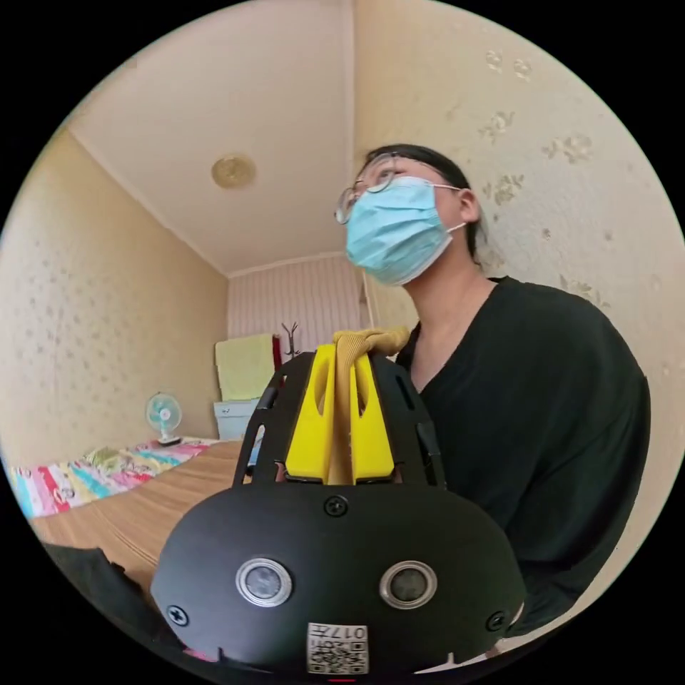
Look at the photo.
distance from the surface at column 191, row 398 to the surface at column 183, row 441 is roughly 0.83 metres
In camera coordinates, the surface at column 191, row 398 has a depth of 2.11 metres.
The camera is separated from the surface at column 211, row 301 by 2.72 metres.
